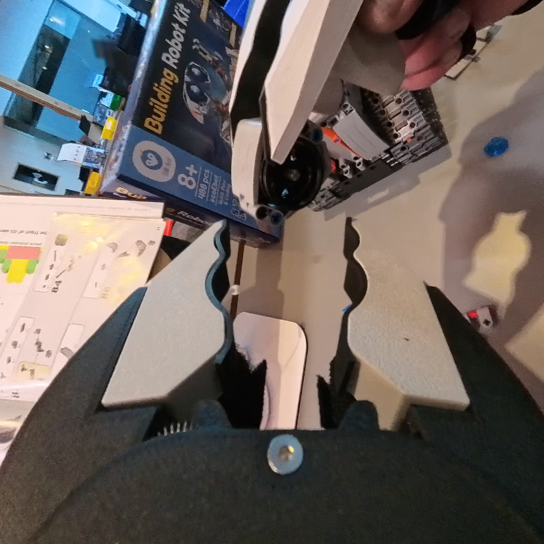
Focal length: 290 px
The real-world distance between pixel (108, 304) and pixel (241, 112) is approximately 23.2 cm.
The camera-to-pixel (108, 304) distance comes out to 28.5 cm.
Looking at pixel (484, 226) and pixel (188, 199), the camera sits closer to pixel (484, 226).
